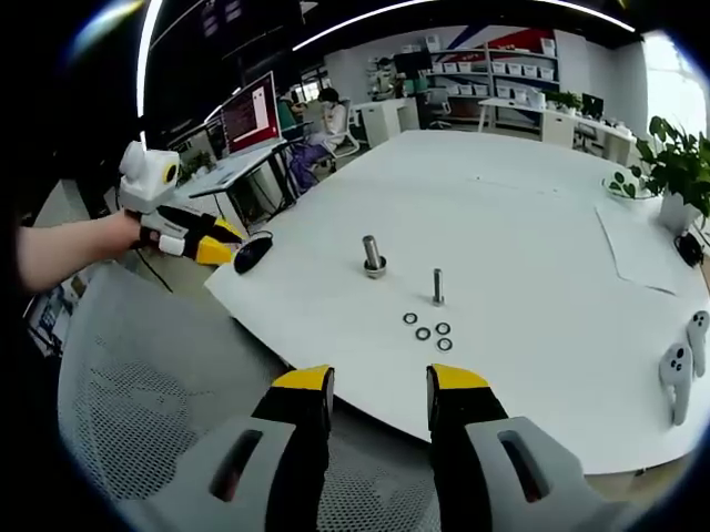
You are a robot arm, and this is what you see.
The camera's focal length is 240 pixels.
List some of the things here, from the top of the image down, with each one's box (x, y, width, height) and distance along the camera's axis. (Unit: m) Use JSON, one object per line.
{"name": "computer monitor", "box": [221, 72, 60, 82], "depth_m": 0.621}
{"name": "white storage bin", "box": [474, 84, 14, 12], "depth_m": 3.671}
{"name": "white storage bin", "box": [496, 85, 15, 15], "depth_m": 3.355}
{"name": "white desk", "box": [206, 131, 504, 342], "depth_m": 0.347}
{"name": "black computer mouse", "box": [233, 236, 40, 38], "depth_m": 0.487}

